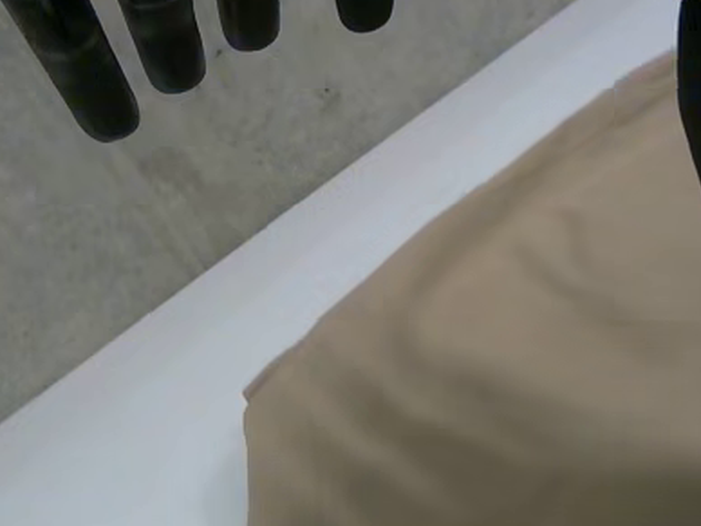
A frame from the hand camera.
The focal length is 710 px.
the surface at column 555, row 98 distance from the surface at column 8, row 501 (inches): 19.0
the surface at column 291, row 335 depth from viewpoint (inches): 16.7
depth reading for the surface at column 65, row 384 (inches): 24.4
